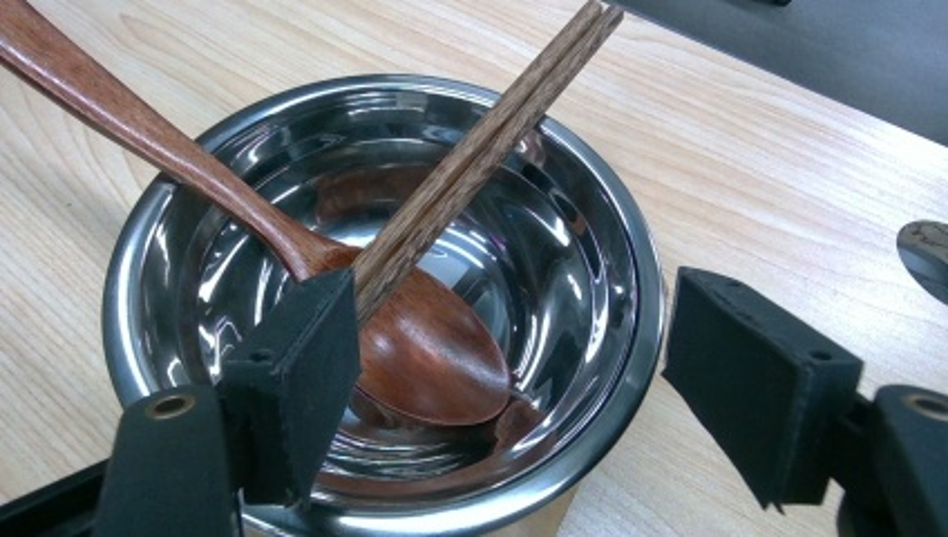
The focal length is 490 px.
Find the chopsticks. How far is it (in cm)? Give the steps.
Location: (481, 151)
Edge pixels: (461, 140), (493, 168)
Span in the image = √((493 − 461)² + (168 − 140)²) = 43 px
Physical span ≈ 1.2 cm
Distance from the camera = focal length × physical span ÷ span in the image = 490 × 1.2 ÷ 43 = 13.7 cm
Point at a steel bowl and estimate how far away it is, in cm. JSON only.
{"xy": [582, 236], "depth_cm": 14.4}
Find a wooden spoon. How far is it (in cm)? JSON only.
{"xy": [432, 361], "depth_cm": 13.8}
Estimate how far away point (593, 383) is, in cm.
11.5
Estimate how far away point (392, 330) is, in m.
0.136
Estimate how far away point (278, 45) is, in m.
0.238
